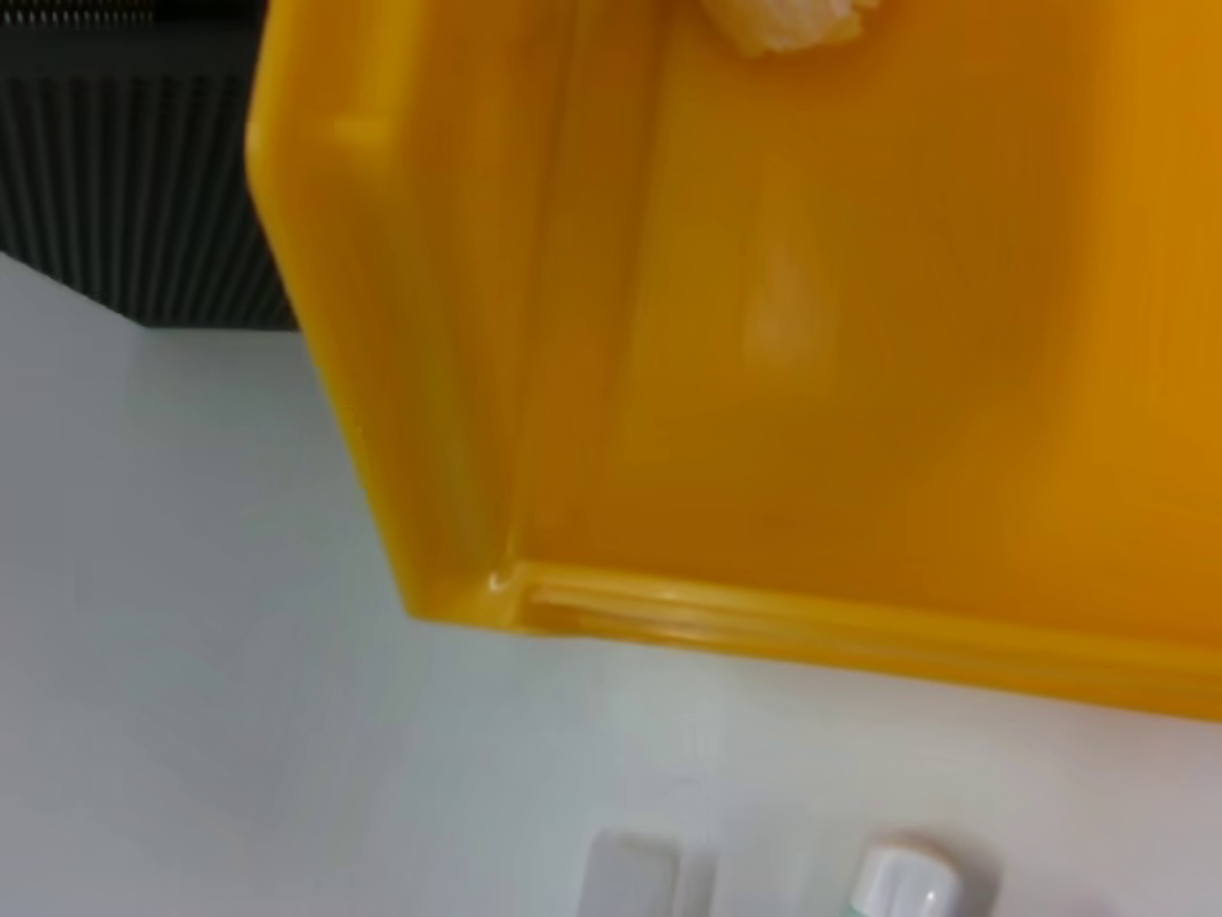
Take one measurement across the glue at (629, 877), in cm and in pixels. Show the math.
Real span ≈ 1.5 cm
Edges: (585, 873), (674, 883)
Span in pixels = sqrt((674 - 585)^2 + (883 - 873)^2) = 90 px
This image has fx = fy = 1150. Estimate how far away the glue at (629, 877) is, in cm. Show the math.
Distance = focal length * real span / span in pixels = 1150 * 1.5 / 90 = 19.2 cm
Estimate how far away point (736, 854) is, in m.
0.191
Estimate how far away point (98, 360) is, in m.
0.218
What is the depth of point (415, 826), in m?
0.198
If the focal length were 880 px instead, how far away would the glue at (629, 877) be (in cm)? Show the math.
Distance = focal length * real span / span in pixels = 880 * 1.5 / 90 = 14.7 cm
